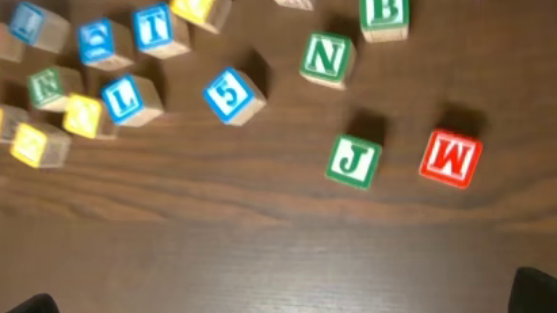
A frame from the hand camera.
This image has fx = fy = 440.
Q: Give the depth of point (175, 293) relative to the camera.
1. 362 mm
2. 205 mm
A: 1. 362 mm
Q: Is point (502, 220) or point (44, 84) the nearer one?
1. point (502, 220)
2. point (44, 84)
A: 1. point (502, 220)
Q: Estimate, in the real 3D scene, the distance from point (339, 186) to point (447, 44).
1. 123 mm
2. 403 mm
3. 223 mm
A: 1. 123 mm
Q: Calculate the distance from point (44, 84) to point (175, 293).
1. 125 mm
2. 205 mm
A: 2. 205 mm
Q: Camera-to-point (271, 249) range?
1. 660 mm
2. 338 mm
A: 2. 338 mm
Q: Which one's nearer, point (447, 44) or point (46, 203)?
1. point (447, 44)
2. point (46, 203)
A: 1. point (447, 44)
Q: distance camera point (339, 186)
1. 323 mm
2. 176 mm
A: 1. 323 mm
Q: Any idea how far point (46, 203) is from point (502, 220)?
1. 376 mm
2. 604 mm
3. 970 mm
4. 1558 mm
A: 1. 376 mm
